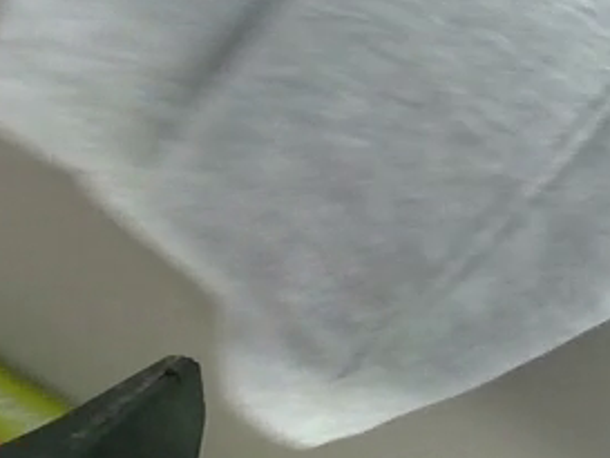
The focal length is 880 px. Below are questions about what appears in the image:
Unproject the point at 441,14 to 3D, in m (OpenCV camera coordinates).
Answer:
(0.028, -0.043, 0.177)

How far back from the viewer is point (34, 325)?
0.272 meters

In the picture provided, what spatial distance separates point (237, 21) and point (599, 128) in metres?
0.081

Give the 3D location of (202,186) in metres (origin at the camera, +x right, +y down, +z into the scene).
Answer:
(-0.025, -0.010, 0.222)

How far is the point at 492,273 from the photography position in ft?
0.670

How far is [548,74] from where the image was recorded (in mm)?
175

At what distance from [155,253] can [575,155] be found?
0.115 metres

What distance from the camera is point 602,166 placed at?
18.0cm

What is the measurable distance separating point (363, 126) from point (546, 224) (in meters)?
0.047

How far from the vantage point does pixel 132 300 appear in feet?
0.827

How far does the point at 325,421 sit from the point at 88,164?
95 mm

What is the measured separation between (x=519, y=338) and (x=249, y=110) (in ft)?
0.279

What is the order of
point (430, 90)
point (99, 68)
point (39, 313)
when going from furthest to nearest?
point (39, 313)
point (99, 68)
point (430, 90)

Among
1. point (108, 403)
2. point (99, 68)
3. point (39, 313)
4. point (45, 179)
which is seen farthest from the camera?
point (39, 313)

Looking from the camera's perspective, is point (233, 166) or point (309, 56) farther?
point (233, 166)

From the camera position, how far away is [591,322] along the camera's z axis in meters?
0.201

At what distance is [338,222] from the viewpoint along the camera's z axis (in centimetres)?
21.2

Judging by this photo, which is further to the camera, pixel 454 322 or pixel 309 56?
pixel 454 322

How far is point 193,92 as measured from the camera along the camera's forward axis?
0.686ft

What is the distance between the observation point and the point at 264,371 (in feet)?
0.814

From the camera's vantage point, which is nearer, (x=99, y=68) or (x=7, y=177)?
(x=99, y=68)

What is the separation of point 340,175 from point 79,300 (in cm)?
9.7

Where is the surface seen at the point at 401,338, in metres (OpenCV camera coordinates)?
(0.025, 0.028, 0.224)
